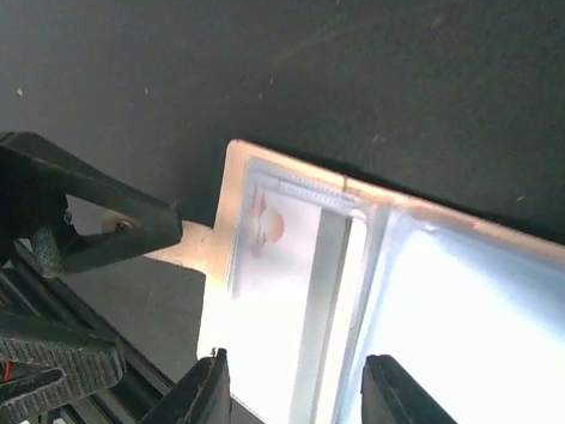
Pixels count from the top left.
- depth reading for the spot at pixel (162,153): 23 centimetres.
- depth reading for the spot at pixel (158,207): 19 centimetres.
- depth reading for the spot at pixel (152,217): 19 centimetres.
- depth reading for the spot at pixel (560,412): 12 centimetres.
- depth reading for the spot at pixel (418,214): 14 centimetres.
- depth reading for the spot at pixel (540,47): 12 centimetres.
